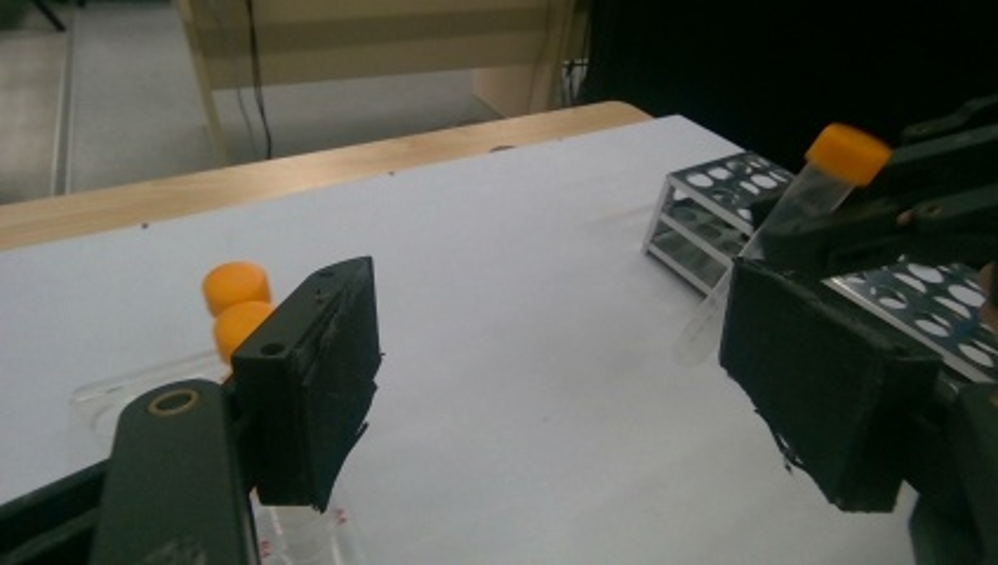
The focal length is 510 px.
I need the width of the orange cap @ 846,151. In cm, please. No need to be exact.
Approximately 2 cm.
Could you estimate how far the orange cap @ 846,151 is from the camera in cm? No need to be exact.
Approximately 15 cm.
